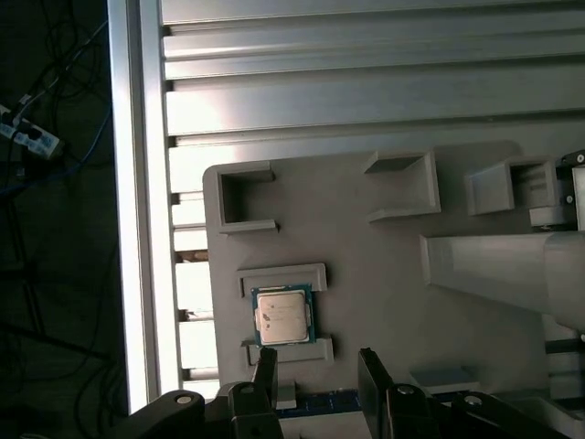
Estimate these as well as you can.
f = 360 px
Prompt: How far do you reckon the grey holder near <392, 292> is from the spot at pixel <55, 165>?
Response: 1190 millimetres.

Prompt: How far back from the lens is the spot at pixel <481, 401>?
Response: 99 millimetres.

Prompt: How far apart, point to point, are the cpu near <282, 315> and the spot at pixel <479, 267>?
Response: 116 millimetres.

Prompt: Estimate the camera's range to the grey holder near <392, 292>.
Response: 240 millimetres.

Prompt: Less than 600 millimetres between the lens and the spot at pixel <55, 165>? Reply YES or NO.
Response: NO.

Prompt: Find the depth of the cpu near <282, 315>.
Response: 226 millimetres.

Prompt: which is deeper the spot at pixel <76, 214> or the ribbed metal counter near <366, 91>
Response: The spot at pixel <76, 214>.

